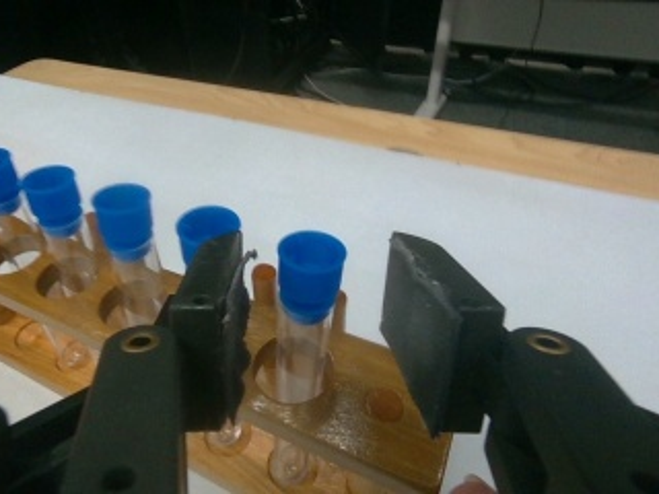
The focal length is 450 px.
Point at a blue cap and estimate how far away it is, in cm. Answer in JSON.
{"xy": [311, 252], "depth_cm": 10.5}
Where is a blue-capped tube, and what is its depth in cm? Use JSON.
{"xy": [122, 200], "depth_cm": 13.1}
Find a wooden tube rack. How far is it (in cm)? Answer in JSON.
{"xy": [357, 427], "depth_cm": 11.5}
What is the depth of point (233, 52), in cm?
150.6
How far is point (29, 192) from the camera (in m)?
0.133
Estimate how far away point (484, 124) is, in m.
1.574
